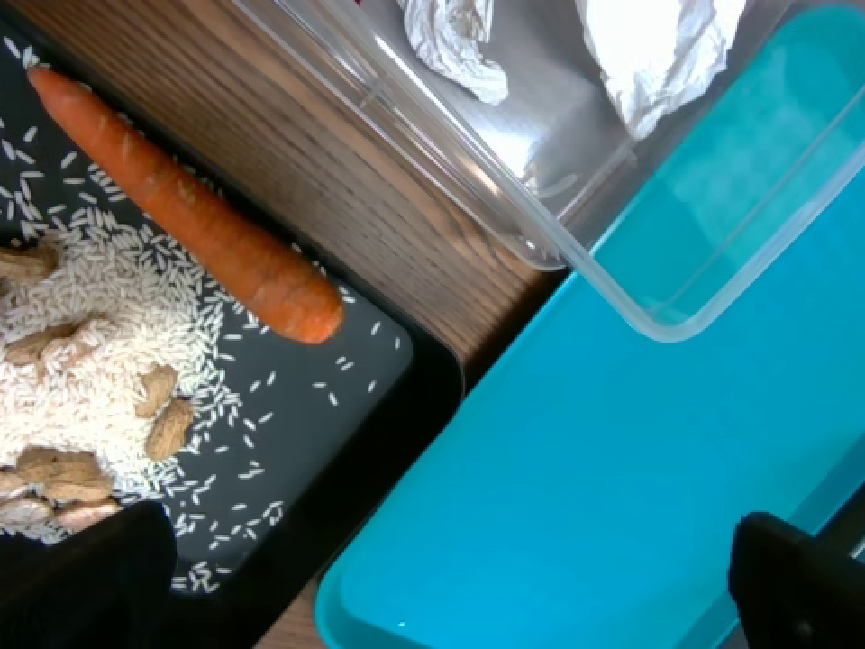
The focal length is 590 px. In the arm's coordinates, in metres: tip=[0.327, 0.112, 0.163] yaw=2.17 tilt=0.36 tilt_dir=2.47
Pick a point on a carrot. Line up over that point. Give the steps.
Carrot: at (249, 260)
Where the gripper would land: (324, 292)
Error right in the picture ≈ -0.025 m
Error up in the picture ≈ 0.013 m
Picture right, in the arm's axes = (cos(yaw), sin(yaw)) = (cos(2.17), sin(2.17)) = (-0.564, 0.826)
Picture up, in the arm's axes = (-sin(yaw), cos(yaw)) = (-0.826, -0.564)
Move = error right × picture right + error up × picture up = -0.025 × (-0.564, 0.826) + 0.013 × (-0.826, -0.564) = (0.003, -0.028) m
New position = tip + move = (0.327, 0.112) + (0.003, -0.028) = (0.330, 0.084) m
Length of the move = √(0.003² + (-0.028)²) = 0.028 m
Lined up already (within 0.02 m)? 0.028 ≥ 0.02, so no
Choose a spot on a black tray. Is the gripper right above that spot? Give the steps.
Black tray: at (222, 619)
Where the gripper would land: (324, 292)
Error right in the picture ≈ -0.056 m
Error up in the picture ≈ -0.158 m
Picture right, in the arm's axes = (cos(yaw), sin(yaw)) = (cos(2.17), sin(2.17)) = (-0.564, 0.826)
Picture up, in the arm's axes = (-sin(yaw), cos(yaw)) = (-0.826, -0.564)
Move = error right × picture right + error up × picture up = -0.056 × (-0.564, 0.826) + (-0.158) × (-0.826, -0.564) = (0.162, 0.043) m
New position = tip + move = (0.327, 0.112) + (0.162, 0.043) = (0.489, 0.155) m
Length of the move = √(0.162² + 0.043²) = 0.168 m
Lined up (within 0.02 m)? 0.168 ≥ 0.02, so no
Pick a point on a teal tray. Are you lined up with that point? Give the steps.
Teal tray: at (546, 538)
Where the gripper would land: (324, 292)
Error right in the picture ≈ 0.120 m
Error up in the picture ≈ -0.169 m
Picture right, in the arm's axes = (cos(yaw), sin(yaw)) = (cos(2.17), sin(2.17)) = (-0.564, 0.826)
Picture up, in the arm's axes = (-sin(yaw), cos(yaw)) = (-0.826, -0.564)
Move = error right × picture right + error up × picture up = 0.120 × (-0.564, 0.826) + (-0.169) × (-0.826, -0.564) = (0.072, 0.194) m
New position = tip + move = (0.327, 0.112) + (0.072, 0.194) = (0.399, 0.306) m
Length of the move = √(0.072² + 0.194²) = 0.207 m
Lined up (within 0.02 m)? 0.207 ≥ 0.02, so no
